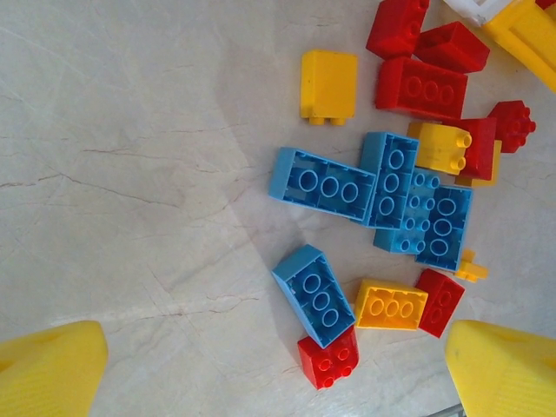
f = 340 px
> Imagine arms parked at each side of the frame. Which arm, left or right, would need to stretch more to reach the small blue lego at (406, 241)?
left
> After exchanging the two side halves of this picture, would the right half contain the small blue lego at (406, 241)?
no
